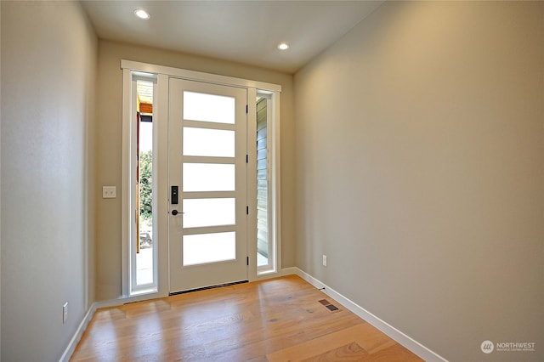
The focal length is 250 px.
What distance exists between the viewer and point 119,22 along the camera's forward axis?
2215mm

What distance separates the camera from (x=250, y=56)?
2.86 meters

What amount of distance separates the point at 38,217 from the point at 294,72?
301 centimetres

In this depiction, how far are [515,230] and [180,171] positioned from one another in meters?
2.75

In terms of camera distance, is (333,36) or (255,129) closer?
(333,36)

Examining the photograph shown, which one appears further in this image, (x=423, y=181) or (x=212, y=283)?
(x=212, y=283)

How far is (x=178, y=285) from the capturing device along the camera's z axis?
8.94 ft

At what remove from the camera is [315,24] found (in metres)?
2.28

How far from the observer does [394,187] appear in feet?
6.38

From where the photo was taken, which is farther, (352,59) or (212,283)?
(212,283)

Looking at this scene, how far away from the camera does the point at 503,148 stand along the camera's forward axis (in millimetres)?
1322

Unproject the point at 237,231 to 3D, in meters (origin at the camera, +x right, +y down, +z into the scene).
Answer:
(-0.42, 0.62, 3.02)

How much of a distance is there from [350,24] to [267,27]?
777 millimetres

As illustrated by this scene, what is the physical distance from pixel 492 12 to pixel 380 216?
1.46 m

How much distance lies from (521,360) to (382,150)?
1.47 m

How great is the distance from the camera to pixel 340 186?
252cm

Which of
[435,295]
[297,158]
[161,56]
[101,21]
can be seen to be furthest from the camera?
[297,158]

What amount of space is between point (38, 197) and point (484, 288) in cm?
256

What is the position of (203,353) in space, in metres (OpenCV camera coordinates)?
(-0.50, 1.25, 1.77)

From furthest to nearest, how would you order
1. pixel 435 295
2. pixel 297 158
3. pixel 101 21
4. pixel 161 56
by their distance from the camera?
1. pixel 297 158
2. pixel 161 56
3. pixel 101 21
4. pixel 435 295

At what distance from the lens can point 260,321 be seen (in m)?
2.18

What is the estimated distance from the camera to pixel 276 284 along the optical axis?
299 cm

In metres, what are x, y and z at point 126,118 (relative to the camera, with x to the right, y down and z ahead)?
(-1.50, -0.64, 2.53)
